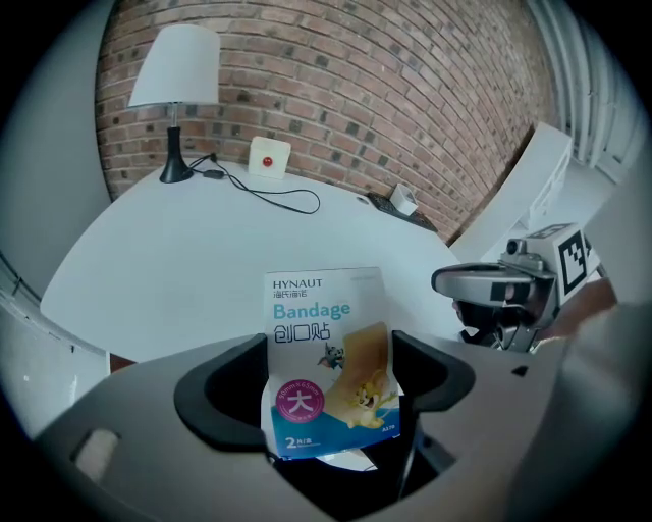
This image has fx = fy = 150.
Q1. Is the separation between point [297, 189] and the camera under 60 cm?
(A) No (B) Yes
A1. B

Q2. What depth does the camera see the upright bandage packet located at [328, 358] at?
(A) 15.2 cm (B) 9.2 cm (C) 3.4 cm (D) 5.6 cm
A2. B

Q3. What distance is there between the upright bandage packet located at [328, 358] and the white table located at [205, 256]?
(A) 43.8 cm (B) 11.0 cm (C) 5.5 cm (D) 21.9 cm
A3. D

Q4. Checking: how far is point [276, 326] from my camera right now?
(A) 9.6 cm (B) 5.0 cm (C) 18.2 cm
A4. A

